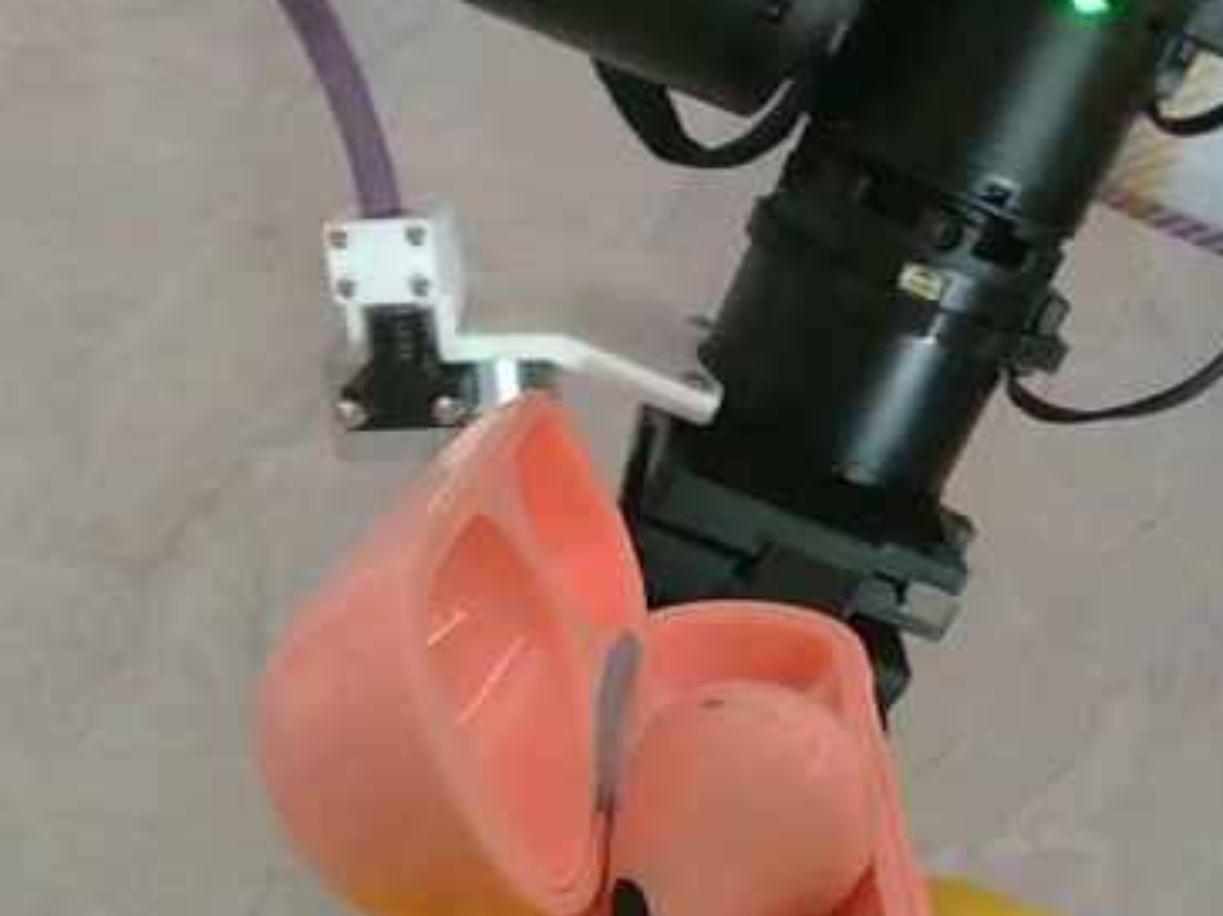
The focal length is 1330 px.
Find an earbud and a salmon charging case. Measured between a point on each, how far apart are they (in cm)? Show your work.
Earbud: at (746, 799), depth ≈ 7.2 cm
Salmon charging case: at (426, 799), depth ≈ 6.3 cm
Gap across the image ≈ 1.6 cm
Depth gap = 7.2 - 6.3 = 0.9 cm
Distance = √(gap across the image² + depth gap²) = √(1.6² + 0.9²) = 1.8 cm
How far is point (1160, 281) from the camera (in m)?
0.616
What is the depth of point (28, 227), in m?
0.464
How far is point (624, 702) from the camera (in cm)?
8.7
